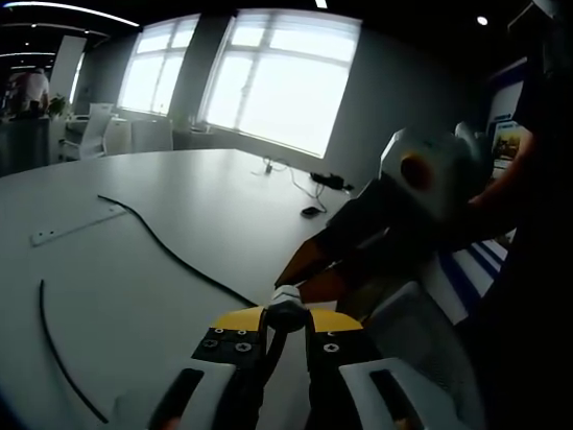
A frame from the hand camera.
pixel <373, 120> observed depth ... 205 centimeters
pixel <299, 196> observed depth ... 115 centimeters
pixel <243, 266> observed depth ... 47 centimeters
